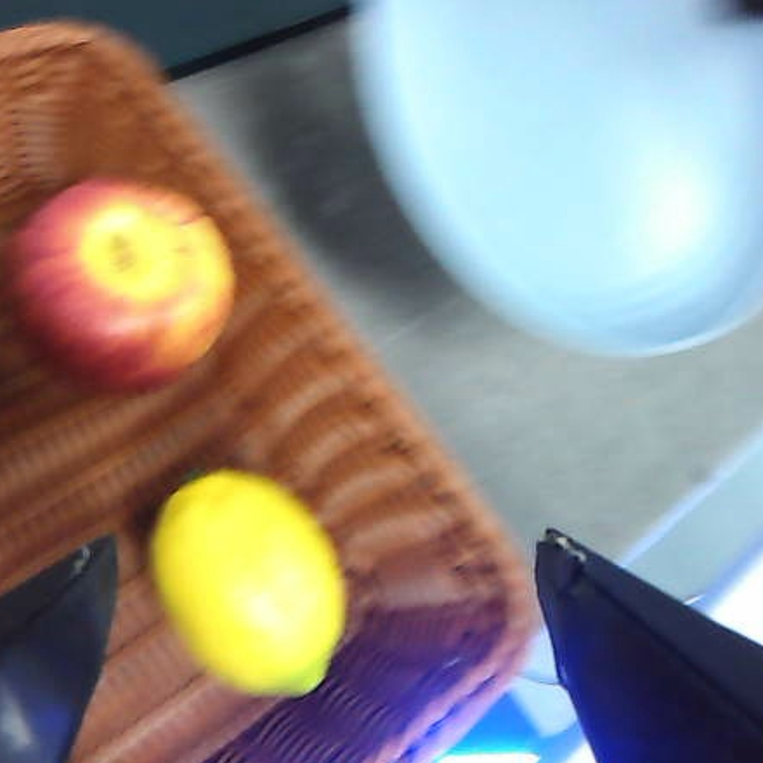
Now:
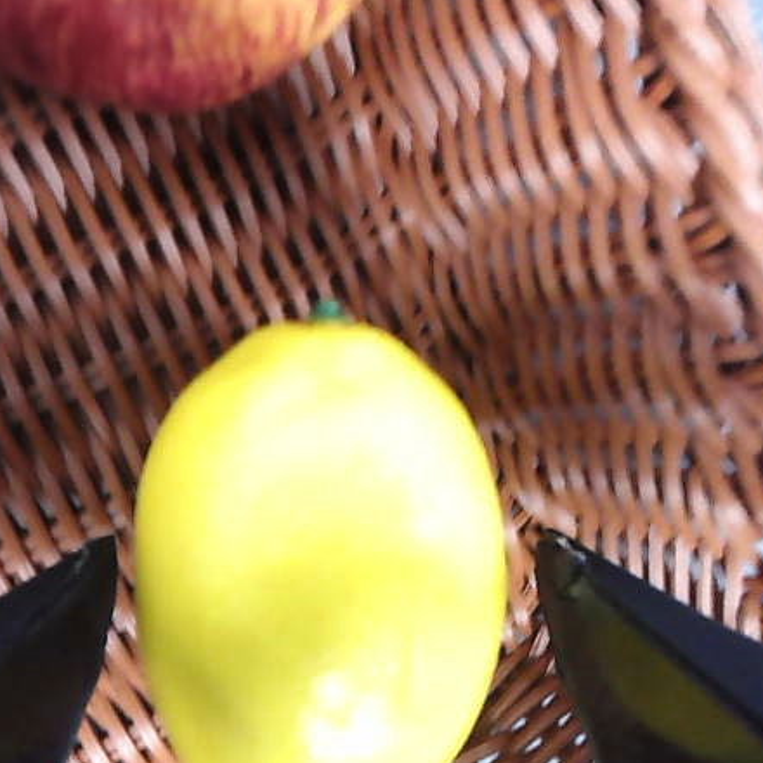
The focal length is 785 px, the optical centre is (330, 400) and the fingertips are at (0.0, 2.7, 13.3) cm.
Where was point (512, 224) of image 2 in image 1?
[294, 421]
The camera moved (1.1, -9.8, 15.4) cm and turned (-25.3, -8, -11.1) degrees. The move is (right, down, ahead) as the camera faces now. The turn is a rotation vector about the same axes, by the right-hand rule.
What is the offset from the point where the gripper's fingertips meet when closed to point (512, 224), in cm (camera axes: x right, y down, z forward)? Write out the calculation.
Match in image 1: (294, 421)
Lens distortion: small
With the camera's turn undone = (294, 421) rotated by (25.3, 8, 11.1) degrees = (439, 59)
Shift in y = 59 − 224 = -165 px
Pixels from centre = 59 − 400 = -341 px
Depth = (focal length × move down − pixels from centre × move ahead) ÷ shift = (785 × (-9.8) − (-341) × 15.4) ÷ (-165) = (-7693 − (-5251.4)) ÷ (-165) = -2441.6 ÷ (-165) = 14.8 cm
Right of the camera = (x − centre x) × depth ÷ focal length = (512 − 330) × 14.8 ÷ 785 = 3.4 cm
Down from the camera = (y − centre y) × depth ÷ focal length = (224 − 400) × 14.8 ÷ 785 = -3.3 cm
Offset = (right, down, depth) − fingertips = (3.4, -3.3, 14.8) − (0.0, 2.7, 13.3) = (3.4, -6.0, 1.5) cm
Would closing now pinch that exact spot? no
